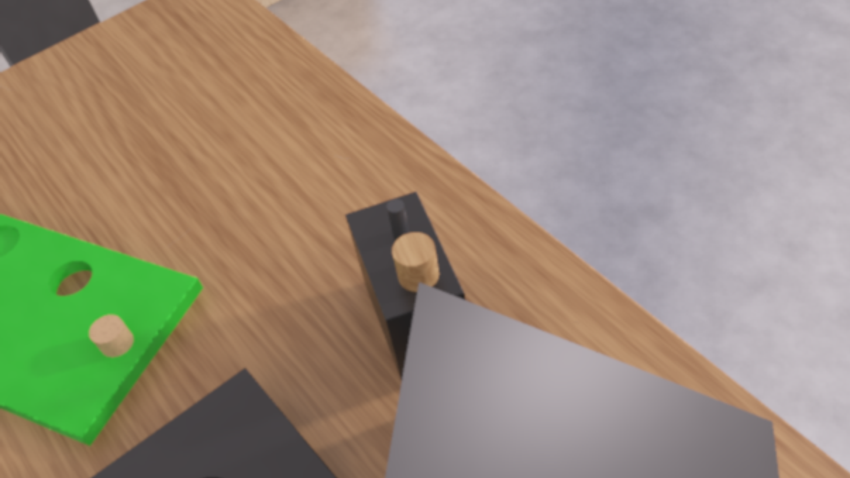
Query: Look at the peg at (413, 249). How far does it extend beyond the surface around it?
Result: 0.02 m
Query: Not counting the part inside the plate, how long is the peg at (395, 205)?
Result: 0.02 m
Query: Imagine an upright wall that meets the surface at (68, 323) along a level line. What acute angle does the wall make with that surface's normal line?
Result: 0 degrees
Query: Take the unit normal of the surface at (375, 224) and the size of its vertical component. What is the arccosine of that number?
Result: 0 degrees
